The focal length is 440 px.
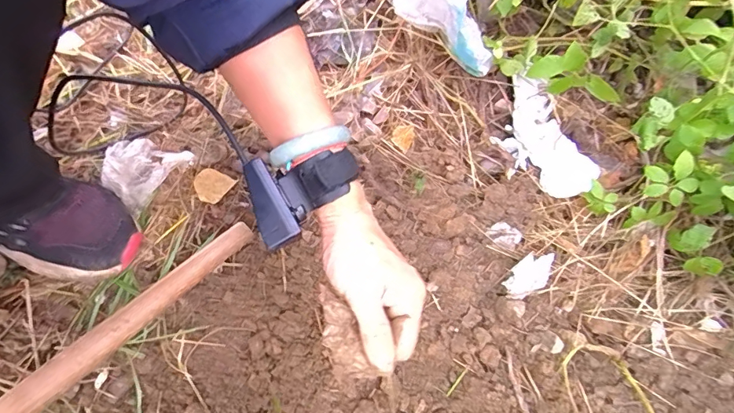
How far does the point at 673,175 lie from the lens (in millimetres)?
467

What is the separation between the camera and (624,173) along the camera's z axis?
0.563 m

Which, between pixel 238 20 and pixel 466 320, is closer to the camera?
pixel 238 20

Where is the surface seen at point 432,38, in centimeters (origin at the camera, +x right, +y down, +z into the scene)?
(8.9, -22.7, 60.1)

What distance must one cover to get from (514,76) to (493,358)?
0.364 m

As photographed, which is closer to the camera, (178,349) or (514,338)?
(178,349)

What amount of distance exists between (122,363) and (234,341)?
10.4cm

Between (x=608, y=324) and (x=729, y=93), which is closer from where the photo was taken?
(x=729, y=93)

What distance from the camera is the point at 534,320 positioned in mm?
502

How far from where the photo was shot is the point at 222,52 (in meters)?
0.302

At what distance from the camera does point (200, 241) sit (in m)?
0.470

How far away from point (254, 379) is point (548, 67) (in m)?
0.481

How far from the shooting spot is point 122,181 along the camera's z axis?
1.498ft

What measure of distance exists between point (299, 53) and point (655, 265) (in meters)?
0.473

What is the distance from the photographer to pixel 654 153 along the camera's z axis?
537 millimetres

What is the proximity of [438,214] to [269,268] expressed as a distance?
0.208 meters

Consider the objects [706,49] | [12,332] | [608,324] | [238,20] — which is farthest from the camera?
[608,324]

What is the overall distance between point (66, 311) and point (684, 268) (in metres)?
0.656

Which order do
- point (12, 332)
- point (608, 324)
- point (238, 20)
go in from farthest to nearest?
point (608, 324) → point (12, 332) → point (238, 20)

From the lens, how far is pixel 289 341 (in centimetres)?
47.9

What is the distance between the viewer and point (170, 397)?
44.2 cm

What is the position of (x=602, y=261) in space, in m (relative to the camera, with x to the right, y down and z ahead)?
(0.285, 0.066, 0.538)

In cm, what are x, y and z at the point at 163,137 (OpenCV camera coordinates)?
(-22.7, -7.8, 49.6)
